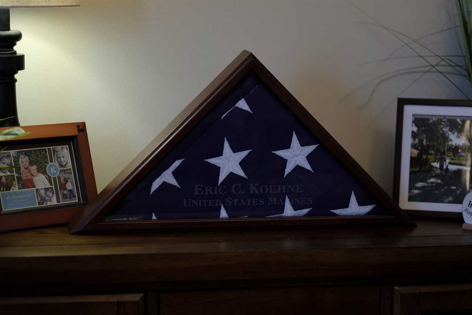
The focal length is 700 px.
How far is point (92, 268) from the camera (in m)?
1.212
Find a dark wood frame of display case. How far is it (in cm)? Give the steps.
Position in the image: (188, 124)
Edge pixels: (70, 223), (349, 157)
Apparent size = √((349 − 70)² + (223 − 157)²) = 287 px
Physical size ≈ 55.2 cm
Depth = focal length × physical size ÷ apparent size = 700 × 55.2 ÷ 287 = 134.6 cm
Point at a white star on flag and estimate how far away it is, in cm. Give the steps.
Position in the image: (296, 155)
Edge pixels: (285, 166), (318, 144)
Apparent size = √((318 − 285)² + (166 − 144)²) = 40 px
Physical size ≈ 7.8 cm
Depth = focal length × physical size ÷ apparent size = 700 × 7.8 ÷ 40 = 136.5 cm
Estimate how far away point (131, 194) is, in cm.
132.3
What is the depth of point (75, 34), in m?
1.531
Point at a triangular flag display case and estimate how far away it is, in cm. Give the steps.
Position in the image: (241, 166)
Edge pixels: (69, 225), (354, 161)
Apparent size = √((354 − 69)² + (225 − 161)²) = 292 px
Physical size ≈ 57.0 cm
Depth = focal length × physical size ÷ apparent size = 700 × 57.0 ÷ 292 = 136.6 cm
